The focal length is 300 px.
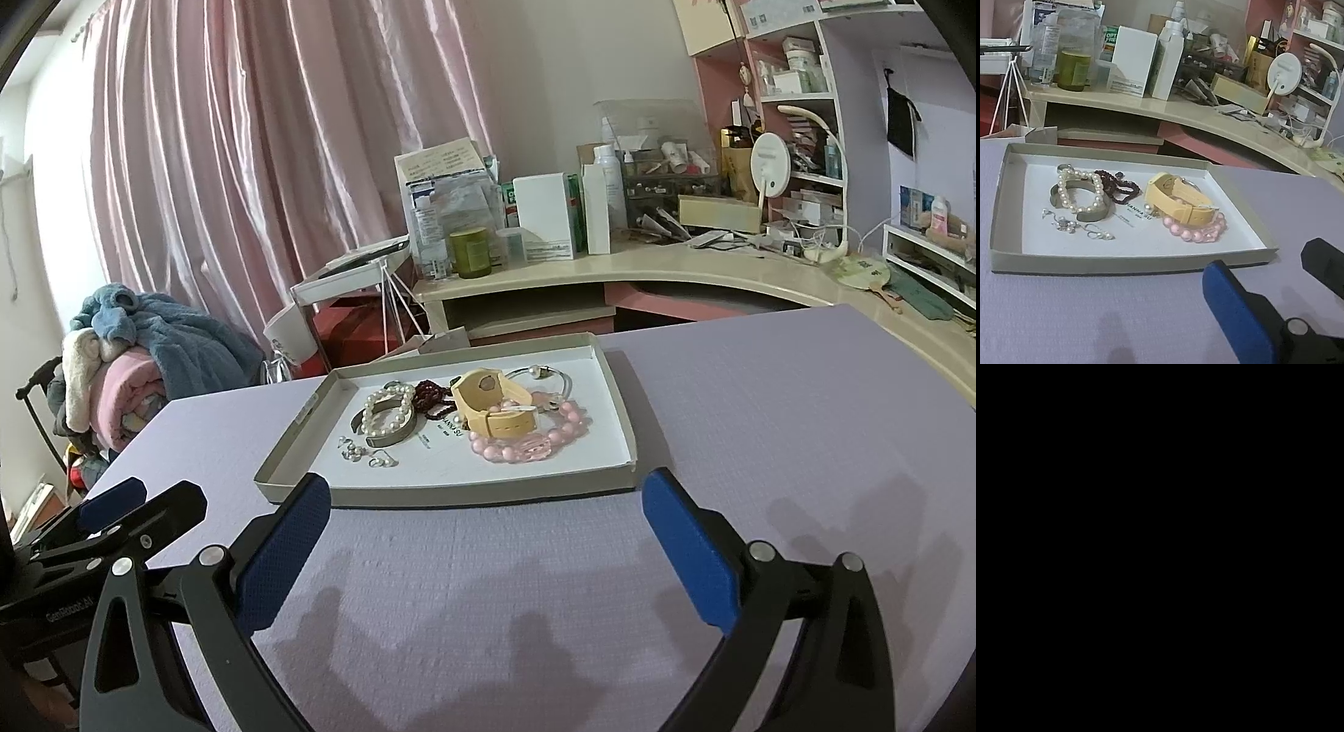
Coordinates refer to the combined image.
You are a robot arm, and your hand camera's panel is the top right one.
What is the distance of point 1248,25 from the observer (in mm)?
1227

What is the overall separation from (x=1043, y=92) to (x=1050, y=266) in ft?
1.767

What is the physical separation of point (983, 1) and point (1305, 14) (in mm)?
1162

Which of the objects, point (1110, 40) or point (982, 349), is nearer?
point (982, 349)

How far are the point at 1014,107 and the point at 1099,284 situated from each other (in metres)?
0.535

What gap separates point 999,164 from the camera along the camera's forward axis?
337 mm

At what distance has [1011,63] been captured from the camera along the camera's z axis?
538 mm

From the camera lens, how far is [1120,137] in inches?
31.49

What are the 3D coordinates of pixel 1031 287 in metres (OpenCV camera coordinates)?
(-0.100, 0.085, 0.212)

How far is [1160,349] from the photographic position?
0.669 ft

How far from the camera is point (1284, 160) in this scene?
0.786 metres

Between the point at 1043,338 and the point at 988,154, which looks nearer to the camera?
the point at 1043,338

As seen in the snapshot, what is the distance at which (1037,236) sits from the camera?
0.260 meters

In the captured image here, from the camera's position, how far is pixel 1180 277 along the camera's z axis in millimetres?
276

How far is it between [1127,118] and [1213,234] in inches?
24.05

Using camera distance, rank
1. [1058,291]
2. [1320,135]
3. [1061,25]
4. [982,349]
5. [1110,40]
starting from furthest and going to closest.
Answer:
[1320,135]
[1110,40]
[1061,25]
[1058,291]
[982,349]

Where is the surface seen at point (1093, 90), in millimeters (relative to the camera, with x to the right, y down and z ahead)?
(-174, -244, 757)
